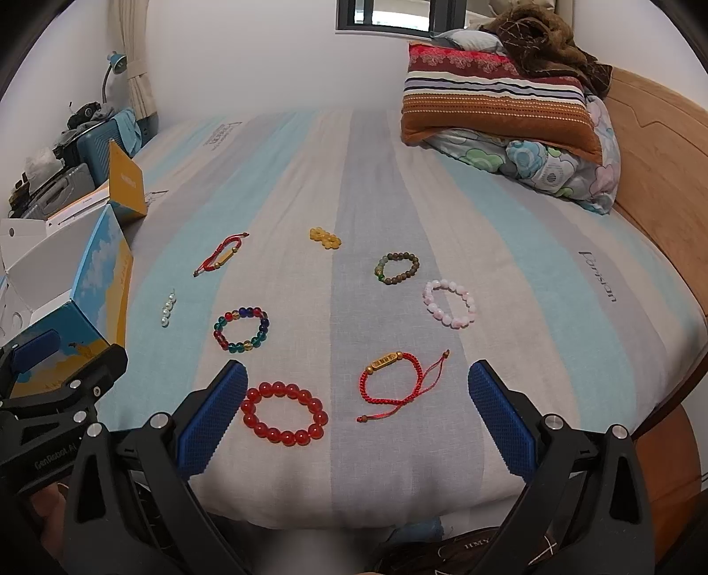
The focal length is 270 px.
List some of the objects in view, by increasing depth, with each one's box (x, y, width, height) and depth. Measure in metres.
- red braided bracelet: [357, 350, 93, 72], 0.274 m
- multicolored bead bracelet: [213, 307, 56, 46], 0.276 m
- pearl hair clip: [161, 288, 15, 40], 0.293 m
- pink bead bracelet: [423, 279, 54, 50], 0.305 m
- yellow flower hair clip: [309, 227, 33, 22], 0.402 m
- floral pillow: [425, 95, 195, 119], 0.583 m
- striped orange pillow: [401, 43, 201, 121], 0.664 m

